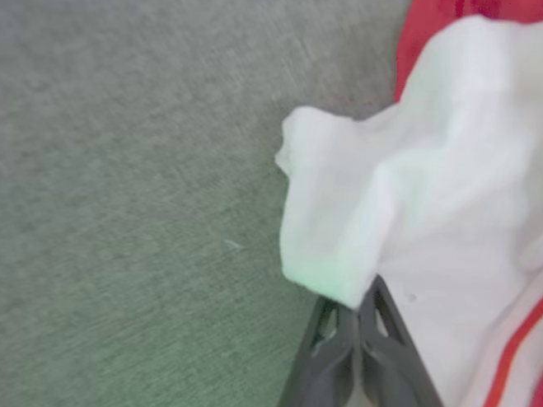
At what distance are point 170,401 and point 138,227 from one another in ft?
0.175

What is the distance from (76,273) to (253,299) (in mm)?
51

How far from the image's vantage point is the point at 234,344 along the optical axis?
0.127 meters

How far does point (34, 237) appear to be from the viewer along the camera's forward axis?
0.422 feet

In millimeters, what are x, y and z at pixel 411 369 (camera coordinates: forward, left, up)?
(67, -24, -30)

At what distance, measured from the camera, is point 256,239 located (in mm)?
127

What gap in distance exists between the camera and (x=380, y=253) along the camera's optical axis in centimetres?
10.1

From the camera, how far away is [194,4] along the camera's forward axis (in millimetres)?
129

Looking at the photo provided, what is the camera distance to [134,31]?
129mm

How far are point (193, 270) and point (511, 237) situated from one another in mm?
93

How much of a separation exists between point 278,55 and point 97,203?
69 mm

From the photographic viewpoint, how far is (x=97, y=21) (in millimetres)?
129

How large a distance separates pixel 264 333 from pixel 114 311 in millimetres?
44

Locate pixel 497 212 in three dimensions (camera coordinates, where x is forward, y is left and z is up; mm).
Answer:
(103, -62, -2)

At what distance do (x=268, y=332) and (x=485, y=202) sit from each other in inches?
2.99

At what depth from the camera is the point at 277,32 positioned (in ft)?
0.425

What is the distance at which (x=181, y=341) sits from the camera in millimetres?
127

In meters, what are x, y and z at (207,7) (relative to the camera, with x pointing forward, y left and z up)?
(0.129, 0.019, 0.058)
